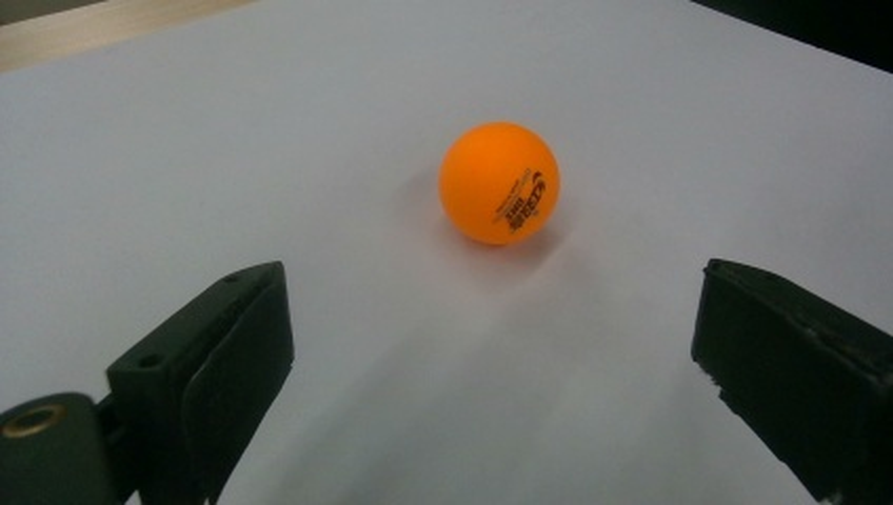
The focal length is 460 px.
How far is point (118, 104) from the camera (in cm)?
19.9
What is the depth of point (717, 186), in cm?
19.1
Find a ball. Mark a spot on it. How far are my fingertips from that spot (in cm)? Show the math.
Where the fingertips would meet: pixel (485, 283), depth ≈ 11.4 cm
Ball: pixel (500, 184), depth ≈ 13.6 cm
Forward = object depth − fingertip depth = 13.6 − 11.4 = 2.2 cm
Right of the fingertips ≈ 0.6 cm
Down from the fingertips ≈ -2.8 cm
Total distance = √(forward² + right² + down²) = √(2.2² + 0.6² + (-2.8)²) = 3.6 cm
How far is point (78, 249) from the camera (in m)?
0.151
